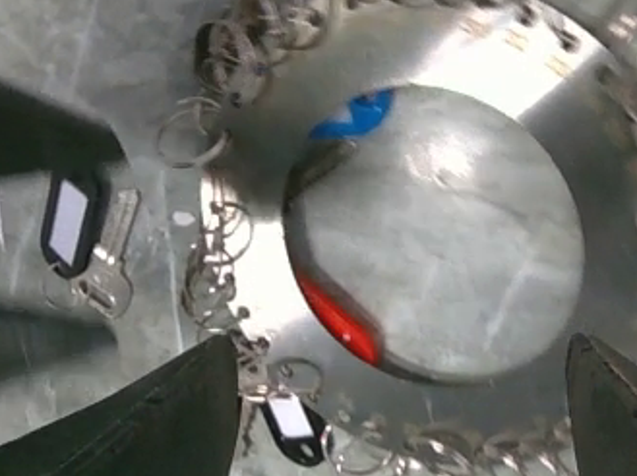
Operator: Is 6 cm forward too short, in the sense that the gripper's fingertips would stop short of the blue-headed key? Return JSON.
Robot: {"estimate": true}
Operator: What's the sideways direction that gets the gripper in line with the blue-headed key? Return JSON.
Robot: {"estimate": "left"}
